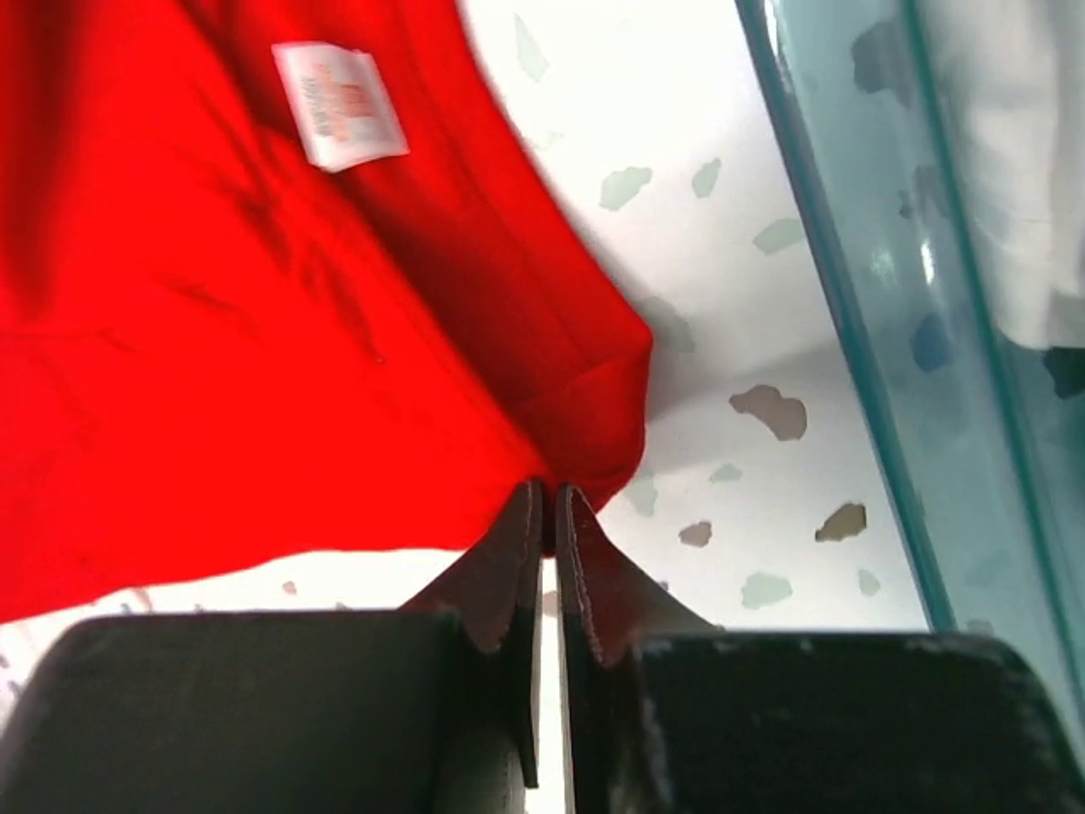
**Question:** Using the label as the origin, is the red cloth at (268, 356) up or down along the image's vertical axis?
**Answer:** Down.

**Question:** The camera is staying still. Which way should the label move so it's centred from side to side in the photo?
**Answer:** Right.

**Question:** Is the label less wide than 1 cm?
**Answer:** No.

